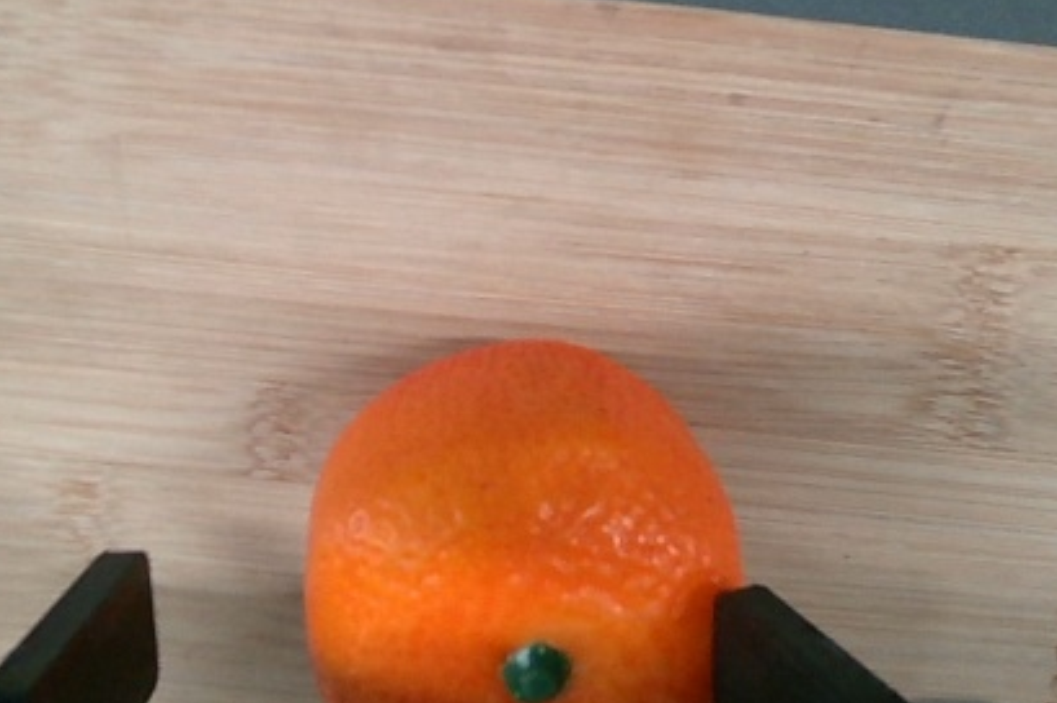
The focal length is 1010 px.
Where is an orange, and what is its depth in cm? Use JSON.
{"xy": [523, 546], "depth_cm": 13.0}
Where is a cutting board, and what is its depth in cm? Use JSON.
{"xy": [65, 236], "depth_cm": 17.7}
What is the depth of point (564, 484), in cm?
13.5
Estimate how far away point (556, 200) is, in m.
0.175
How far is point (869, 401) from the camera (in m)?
0.179
